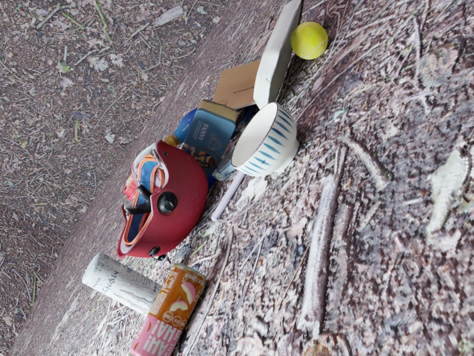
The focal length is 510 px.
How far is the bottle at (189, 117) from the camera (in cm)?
114.2
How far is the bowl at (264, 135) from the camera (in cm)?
76.6
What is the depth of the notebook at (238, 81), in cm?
111.9
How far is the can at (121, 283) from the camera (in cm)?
86.4
